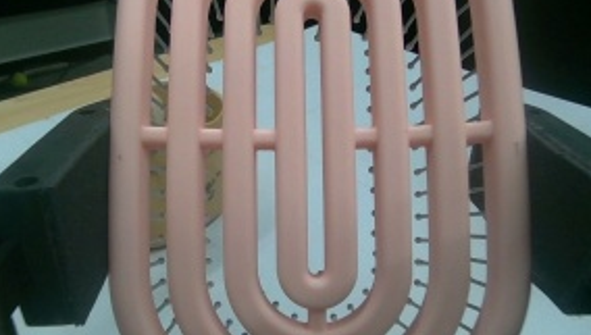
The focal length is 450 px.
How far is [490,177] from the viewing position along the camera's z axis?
0.248 feet

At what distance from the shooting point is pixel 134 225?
7.3cm

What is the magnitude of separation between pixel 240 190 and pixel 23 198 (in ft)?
0.103

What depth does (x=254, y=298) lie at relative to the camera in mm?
74

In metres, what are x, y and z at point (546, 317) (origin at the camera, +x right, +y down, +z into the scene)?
(0.140, 0.084, 0.258)

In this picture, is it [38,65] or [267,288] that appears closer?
[267,288]

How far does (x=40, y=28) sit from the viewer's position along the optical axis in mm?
1568

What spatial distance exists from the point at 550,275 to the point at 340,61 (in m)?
0.050

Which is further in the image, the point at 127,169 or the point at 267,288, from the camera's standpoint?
the point at 267,288

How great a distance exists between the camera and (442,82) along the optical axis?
74mm

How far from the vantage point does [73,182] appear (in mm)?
65

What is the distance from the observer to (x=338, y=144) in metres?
0.075

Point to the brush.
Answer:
[315, 163]

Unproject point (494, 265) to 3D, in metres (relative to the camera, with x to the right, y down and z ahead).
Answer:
(0.033, 0.016, 0.077)

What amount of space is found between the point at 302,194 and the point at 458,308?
31 mm

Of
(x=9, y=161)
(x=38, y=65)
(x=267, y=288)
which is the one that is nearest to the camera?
(x=267, y=288)

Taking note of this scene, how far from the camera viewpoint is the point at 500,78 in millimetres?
74
